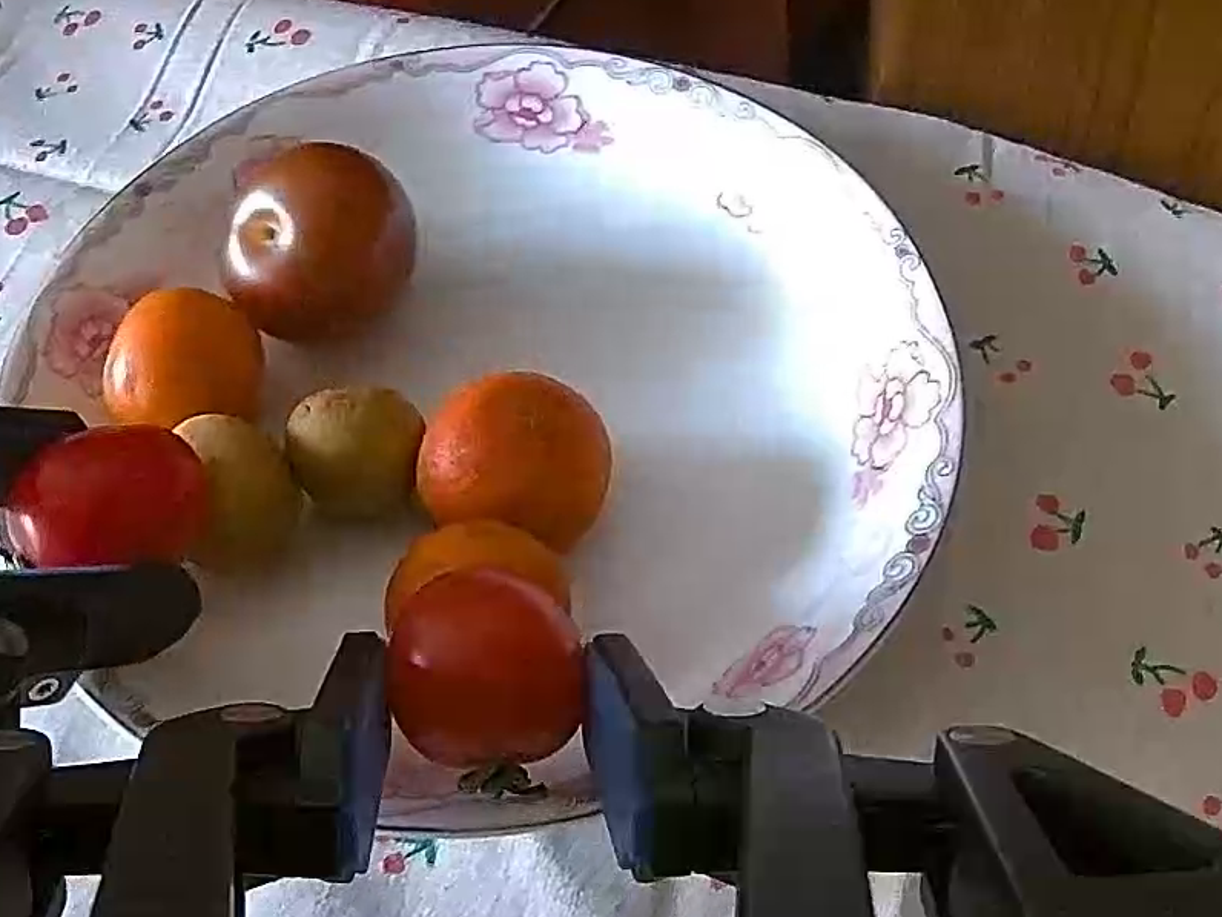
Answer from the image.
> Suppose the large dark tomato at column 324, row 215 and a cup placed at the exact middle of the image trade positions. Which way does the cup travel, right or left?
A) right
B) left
B
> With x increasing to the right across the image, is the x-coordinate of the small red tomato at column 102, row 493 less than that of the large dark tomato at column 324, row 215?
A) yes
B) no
A
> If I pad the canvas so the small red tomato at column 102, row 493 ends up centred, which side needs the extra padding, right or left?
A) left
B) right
A
